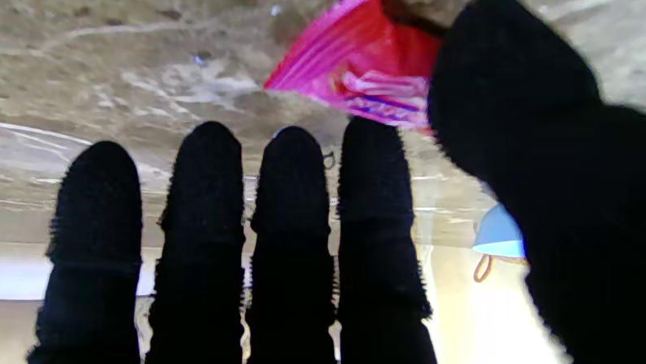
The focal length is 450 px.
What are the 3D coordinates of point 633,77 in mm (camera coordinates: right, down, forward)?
(71, -24, 115)

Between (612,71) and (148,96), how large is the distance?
0.119 meters

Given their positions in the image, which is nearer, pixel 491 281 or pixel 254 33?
pixel 254 33

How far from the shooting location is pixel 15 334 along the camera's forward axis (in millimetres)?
365

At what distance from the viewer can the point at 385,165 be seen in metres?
0.117

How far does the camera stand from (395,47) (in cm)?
9.0

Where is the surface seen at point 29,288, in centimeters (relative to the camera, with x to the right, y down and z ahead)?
(-28.1, 10.1, 38.9)

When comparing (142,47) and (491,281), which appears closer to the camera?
(142,47)

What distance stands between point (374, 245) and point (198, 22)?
0.212ft

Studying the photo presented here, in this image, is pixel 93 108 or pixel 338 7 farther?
pixel 93 108

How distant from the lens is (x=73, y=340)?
79mm

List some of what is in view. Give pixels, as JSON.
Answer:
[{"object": "wrapper", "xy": [362, 67]}]

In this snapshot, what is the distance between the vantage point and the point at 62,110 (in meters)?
0.140

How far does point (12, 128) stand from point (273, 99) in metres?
0.108

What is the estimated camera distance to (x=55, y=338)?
3.14 inches

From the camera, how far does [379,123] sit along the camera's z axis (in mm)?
119

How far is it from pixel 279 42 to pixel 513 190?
0.201 ft

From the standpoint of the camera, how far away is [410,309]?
0.345 ft
